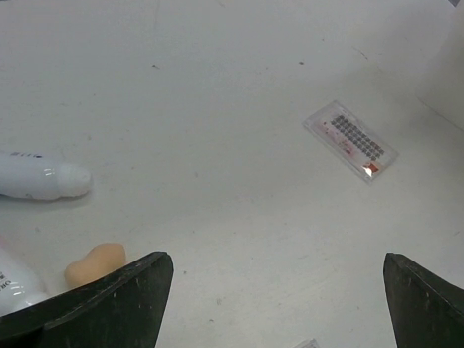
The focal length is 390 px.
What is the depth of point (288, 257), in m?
0.422
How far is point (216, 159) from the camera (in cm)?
46.4
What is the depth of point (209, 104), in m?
0.502
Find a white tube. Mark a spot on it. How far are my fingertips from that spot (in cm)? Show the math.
Where the fingertips would meet: pixel (276, 261), depth ~ 14.9 cm
White tube: pixel (13, 174), depth ~ 36.4 cm
Ahead = object depth - fingertip depth = 36.4 - 14.9 = 21.5 cm
Right of the fingertips ~ -25.5 cm
Down from the fingertips ~ -5.7 cm
Distance = sqrt(ahead**2 + right**2 + down**2) = sqrt(21.5**2 + (-25.5)**2 + (-5.7)**2) = 33.8 cm
